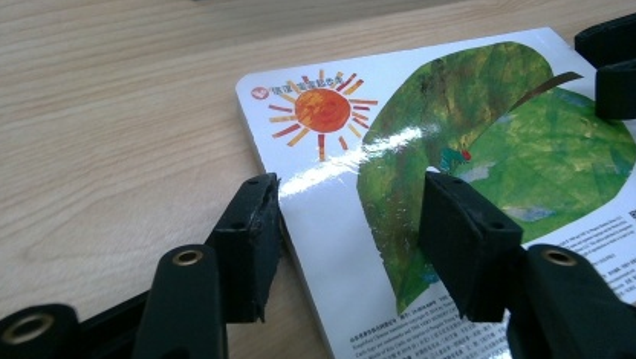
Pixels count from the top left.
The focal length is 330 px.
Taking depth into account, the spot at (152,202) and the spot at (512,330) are 4.3 inches apart.
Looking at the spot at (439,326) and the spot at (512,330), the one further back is the spot at (439,326).
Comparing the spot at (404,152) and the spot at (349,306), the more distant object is the spot at (404,152).
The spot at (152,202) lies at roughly 4.4 inches from the camera.
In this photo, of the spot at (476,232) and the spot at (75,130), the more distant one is the spot at (75,130).
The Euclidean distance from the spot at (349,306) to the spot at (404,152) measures 2.2 inches.
